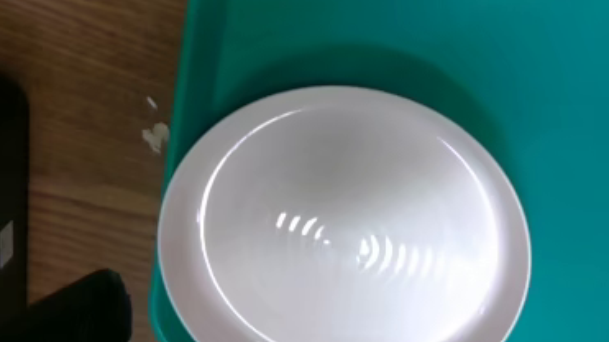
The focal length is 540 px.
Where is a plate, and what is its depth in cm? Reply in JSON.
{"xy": [345, 239], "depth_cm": 28.5}
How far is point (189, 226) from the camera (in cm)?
27.8
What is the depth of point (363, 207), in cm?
27.9
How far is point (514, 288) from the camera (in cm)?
27.4
